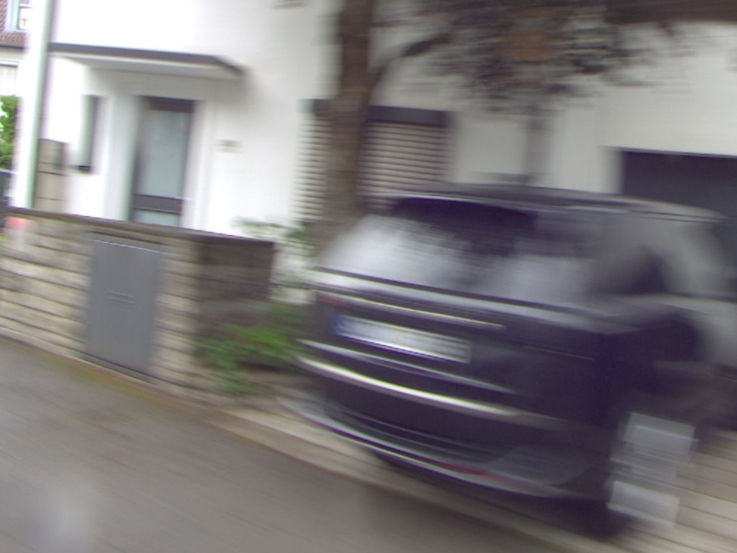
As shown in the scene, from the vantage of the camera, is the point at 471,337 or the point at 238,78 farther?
the point at 238,78

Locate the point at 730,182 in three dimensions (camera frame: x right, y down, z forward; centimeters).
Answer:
(407, -102, 790)

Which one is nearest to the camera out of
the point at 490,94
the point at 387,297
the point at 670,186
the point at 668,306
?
the point at 387,297

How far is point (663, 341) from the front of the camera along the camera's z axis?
3835 mm

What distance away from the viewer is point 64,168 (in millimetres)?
10912

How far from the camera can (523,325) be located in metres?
3.20

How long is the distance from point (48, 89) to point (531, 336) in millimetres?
9678

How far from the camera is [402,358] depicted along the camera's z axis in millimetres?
3536

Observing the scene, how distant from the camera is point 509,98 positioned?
179 inches

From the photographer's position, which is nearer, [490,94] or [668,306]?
[668,306]

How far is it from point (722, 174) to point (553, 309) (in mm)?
5789

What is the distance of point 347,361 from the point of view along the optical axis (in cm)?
371

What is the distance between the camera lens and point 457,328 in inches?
127

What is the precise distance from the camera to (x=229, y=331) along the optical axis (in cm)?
638

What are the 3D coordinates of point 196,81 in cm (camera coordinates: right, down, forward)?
(-219, -244, 1019)

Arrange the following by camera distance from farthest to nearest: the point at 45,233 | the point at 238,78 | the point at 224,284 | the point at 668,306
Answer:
the point at 238,78, the point at 45,233, the point at 224,284, the point at 668,306

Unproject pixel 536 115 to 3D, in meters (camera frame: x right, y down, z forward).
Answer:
(1.66, -1.53, 7.21)

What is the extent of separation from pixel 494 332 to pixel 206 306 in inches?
134

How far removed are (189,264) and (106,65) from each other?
16.4 ft

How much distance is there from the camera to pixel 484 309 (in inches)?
131

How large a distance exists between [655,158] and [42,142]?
8.25m

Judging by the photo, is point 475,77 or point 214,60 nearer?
point 475,77

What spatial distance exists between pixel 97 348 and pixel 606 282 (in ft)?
16.3
